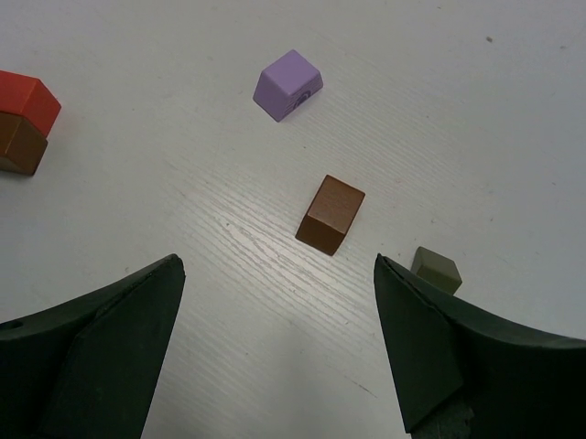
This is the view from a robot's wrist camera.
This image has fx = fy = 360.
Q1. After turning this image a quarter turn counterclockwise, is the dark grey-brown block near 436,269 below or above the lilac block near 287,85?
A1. Above.

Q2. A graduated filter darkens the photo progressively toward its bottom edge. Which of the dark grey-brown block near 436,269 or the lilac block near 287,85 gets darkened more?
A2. The dark grey-brown block.

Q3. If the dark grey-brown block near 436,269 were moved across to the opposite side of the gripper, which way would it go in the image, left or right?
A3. Left.

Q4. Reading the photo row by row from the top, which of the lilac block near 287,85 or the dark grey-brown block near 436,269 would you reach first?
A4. The lilac block.

